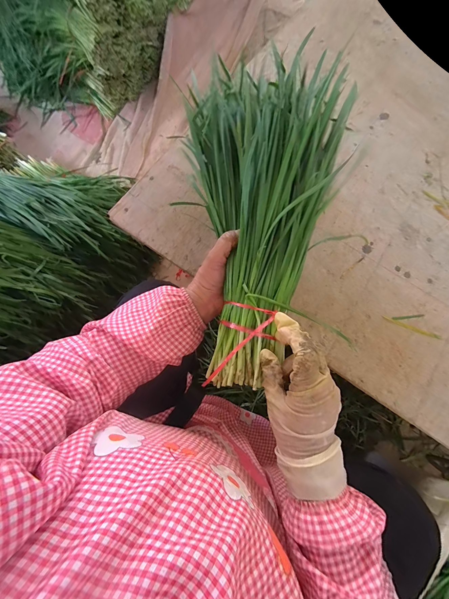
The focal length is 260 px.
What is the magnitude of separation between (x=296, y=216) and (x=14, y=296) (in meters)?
0.539

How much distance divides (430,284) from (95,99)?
1221 millimetres

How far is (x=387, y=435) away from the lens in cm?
74.1

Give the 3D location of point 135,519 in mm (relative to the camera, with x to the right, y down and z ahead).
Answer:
(-57, 142, 166)

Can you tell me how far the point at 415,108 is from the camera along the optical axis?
0.557 metres

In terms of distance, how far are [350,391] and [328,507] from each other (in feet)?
1.743

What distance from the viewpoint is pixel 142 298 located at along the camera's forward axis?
340mm

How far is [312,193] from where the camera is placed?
10.84 inches

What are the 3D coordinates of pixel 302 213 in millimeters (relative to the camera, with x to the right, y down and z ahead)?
(84, -92, 278)

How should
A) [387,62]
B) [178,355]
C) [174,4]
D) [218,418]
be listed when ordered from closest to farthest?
[178,355]
[218,418]
[387,62]
[174,4]

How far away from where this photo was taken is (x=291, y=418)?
23.9cm

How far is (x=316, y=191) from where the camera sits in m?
0.277

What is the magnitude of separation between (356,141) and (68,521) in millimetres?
685

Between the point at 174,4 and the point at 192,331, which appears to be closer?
the point at 192,331

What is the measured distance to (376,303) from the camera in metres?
0.438

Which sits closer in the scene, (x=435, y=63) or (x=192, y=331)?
(x=192, y=331)

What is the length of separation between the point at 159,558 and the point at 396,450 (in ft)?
2.691

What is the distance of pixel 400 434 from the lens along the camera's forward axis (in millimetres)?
741

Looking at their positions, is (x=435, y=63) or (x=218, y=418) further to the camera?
(x=435, y=63)

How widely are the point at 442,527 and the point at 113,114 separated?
4.594 feet

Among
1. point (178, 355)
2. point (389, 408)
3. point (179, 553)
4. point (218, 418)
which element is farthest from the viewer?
point (218, 418)

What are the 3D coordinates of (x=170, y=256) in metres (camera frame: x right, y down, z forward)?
(-0.095, -0.075, 0.451)

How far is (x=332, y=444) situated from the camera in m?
0.247
